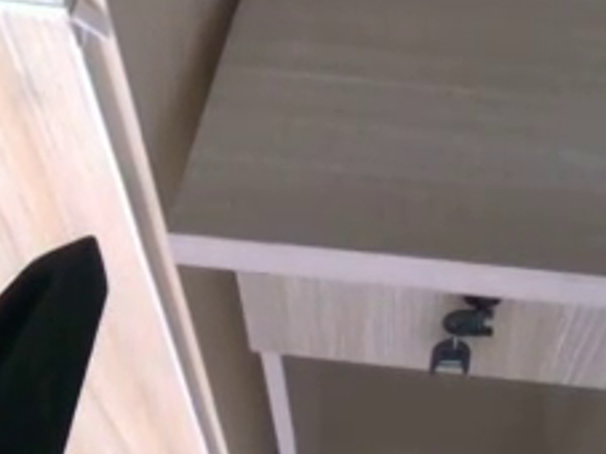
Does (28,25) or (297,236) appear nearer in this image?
(28,25)

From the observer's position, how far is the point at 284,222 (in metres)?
0.481

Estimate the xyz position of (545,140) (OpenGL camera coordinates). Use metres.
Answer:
(0.141, 0.049, -0.516)

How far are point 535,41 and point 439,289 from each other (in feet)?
0.628

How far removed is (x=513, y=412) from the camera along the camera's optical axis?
3.349 ft

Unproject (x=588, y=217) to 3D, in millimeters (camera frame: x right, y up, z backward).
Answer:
(155, 4, -478)

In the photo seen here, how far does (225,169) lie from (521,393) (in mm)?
648

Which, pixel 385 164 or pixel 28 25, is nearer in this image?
pixel 28 25

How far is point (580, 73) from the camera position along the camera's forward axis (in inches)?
21.71

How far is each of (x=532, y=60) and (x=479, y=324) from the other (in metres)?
0.176

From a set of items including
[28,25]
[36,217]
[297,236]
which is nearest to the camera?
[28,25]

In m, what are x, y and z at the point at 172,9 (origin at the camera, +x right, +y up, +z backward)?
(-0.076, 0.125, -0.534)

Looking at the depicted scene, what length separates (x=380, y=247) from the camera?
0.469 meters

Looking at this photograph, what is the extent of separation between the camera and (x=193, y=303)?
62.9 centimetres

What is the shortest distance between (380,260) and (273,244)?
57 mm

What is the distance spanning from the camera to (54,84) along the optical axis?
1.531ft

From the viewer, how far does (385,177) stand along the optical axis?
1.641ft

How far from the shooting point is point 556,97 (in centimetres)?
53.8

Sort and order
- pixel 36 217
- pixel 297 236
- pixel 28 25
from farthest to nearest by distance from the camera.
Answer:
1. pixel 36 217
2. pixel 297 236
3. pixel 28 25

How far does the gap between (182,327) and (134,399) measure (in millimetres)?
142

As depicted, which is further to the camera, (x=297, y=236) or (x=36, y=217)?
(x=36, y=217)

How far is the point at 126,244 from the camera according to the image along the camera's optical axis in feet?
1.848

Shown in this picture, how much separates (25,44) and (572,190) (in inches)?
11.65
